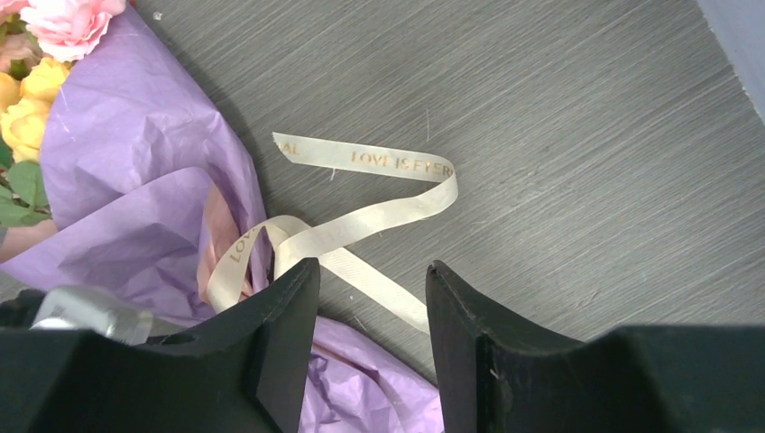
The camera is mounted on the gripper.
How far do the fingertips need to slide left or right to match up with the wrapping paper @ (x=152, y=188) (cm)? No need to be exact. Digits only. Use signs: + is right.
-16
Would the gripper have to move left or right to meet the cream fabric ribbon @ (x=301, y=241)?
left
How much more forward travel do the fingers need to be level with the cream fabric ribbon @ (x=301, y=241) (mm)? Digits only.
122
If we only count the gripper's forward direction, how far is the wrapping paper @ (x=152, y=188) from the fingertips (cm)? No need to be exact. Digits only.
12
